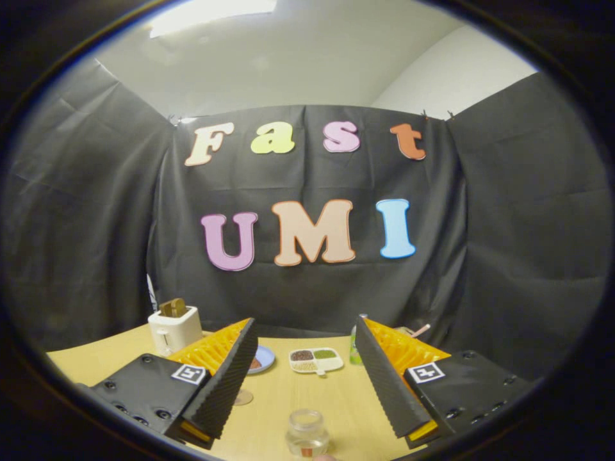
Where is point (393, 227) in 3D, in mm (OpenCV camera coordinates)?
(369, -17, 856)

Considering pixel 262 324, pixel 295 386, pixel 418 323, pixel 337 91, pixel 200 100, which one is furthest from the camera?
pixel 337 91

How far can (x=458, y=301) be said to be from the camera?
731 millimetres

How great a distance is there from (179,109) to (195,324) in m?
2.046

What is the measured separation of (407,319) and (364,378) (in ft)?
1.545

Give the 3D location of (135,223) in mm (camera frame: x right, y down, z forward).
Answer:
(-932, -59, 851)

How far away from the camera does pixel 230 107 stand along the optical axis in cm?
177.8

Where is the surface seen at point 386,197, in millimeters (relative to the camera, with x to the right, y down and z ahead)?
(359, -175, 898)

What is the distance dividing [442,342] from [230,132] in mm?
1719

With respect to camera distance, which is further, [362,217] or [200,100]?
[200,100]

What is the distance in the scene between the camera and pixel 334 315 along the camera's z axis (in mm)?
857

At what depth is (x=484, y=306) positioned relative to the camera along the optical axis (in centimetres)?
58.7

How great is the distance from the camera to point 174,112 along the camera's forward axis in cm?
132.8

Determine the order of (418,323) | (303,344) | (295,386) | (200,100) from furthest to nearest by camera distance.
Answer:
(200,100)
(418,323)
(303,344)
(295,386)

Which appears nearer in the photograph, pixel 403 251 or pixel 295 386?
pixel 295 386

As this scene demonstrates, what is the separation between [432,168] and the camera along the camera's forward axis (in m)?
0.877

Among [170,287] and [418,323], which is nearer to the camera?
[418,323]

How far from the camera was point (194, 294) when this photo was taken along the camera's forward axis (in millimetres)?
911

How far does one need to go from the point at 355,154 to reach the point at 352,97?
1.759m

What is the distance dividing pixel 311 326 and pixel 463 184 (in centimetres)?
108.6

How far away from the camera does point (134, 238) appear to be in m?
0.836

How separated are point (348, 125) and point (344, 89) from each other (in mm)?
1491

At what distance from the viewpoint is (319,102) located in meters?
2.014
